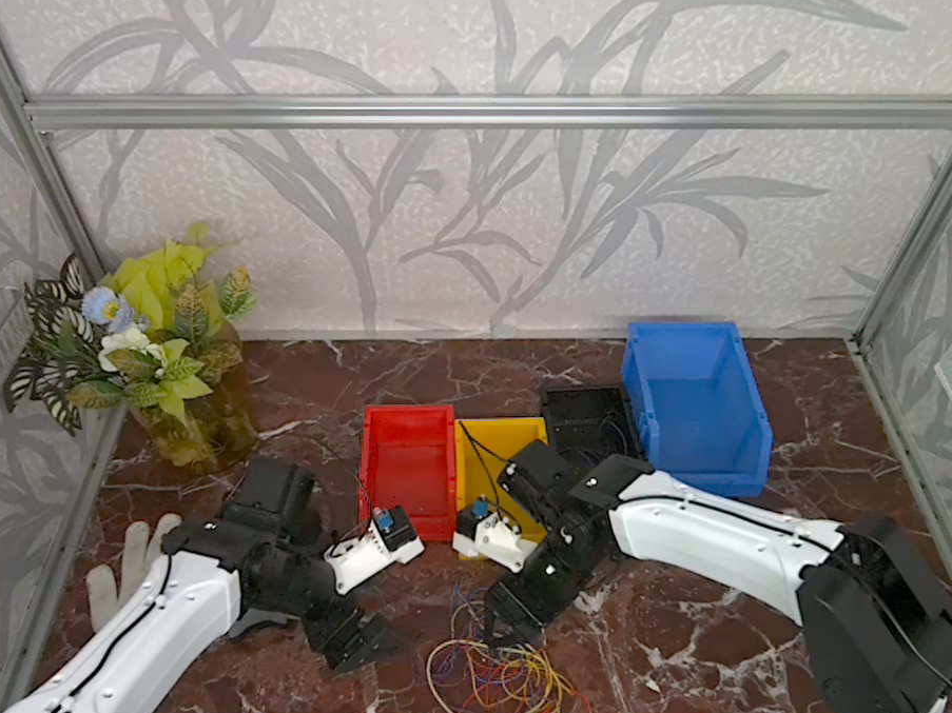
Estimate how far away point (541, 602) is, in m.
0.779
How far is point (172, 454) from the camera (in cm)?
105.5
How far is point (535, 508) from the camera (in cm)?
75.1
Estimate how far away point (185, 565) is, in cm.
57.8
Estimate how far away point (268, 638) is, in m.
0.920
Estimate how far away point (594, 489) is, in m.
0.674
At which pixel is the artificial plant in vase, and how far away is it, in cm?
(151, 336), 91.4 cm
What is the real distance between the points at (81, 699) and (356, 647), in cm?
30.1
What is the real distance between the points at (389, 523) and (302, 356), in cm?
54.9
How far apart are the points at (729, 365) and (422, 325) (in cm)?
47.9
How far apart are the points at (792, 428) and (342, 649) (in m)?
0.734
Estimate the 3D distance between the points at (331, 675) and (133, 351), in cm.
43.4
